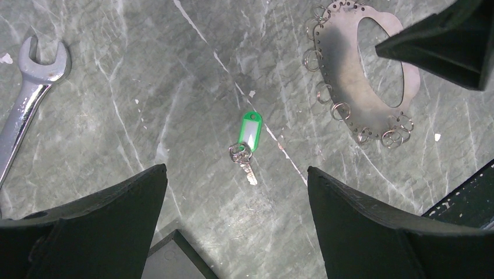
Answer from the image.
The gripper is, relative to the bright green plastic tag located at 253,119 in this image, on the left.
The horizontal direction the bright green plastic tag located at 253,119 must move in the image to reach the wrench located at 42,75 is left.
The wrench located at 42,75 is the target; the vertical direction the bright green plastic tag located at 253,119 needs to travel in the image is up.
